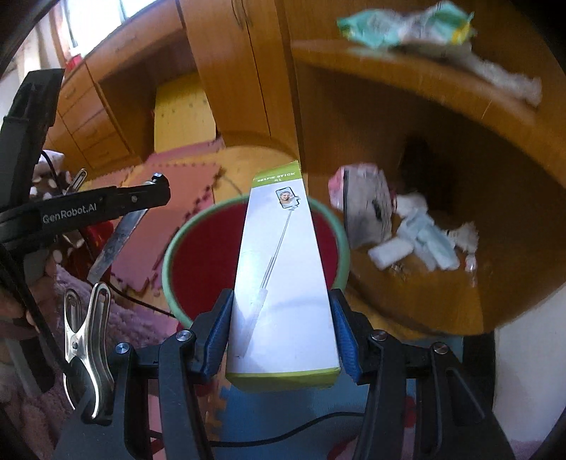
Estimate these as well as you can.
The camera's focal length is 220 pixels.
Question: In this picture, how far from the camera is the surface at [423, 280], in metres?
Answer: It's about 0.326 m away.

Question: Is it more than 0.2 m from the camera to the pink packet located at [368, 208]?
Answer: Yes.

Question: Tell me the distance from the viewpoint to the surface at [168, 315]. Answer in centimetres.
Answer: 49.5 cm from the camera.

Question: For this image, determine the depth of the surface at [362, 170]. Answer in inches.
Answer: Its depth is about 18.0 in.

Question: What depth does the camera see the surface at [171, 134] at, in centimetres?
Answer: Close to 103.8 cm.

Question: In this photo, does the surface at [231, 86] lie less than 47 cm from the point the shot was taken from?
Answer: No.

